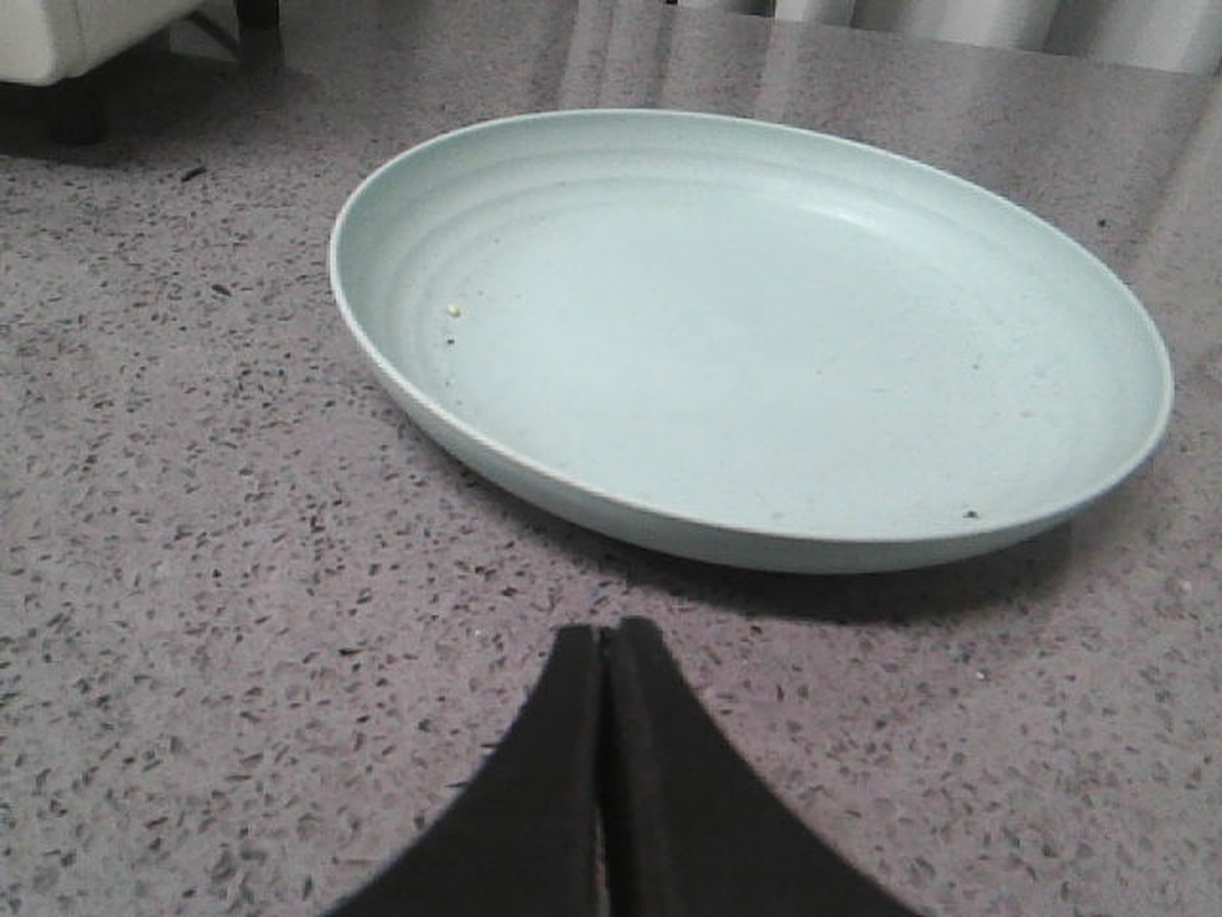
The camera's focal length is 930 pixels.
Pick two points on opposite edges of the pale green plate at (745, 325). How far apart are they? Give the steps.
True size ≈ 18.2 cm
Opposite edges: (329, 261), (1164, 428)
Apparent size = √((1164 - 329)² + (428 - 261)²) = 852 px
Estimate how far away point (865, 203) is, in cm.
30.3
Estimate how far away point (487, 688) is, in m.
0.16
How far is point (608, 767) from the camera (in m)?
0.09
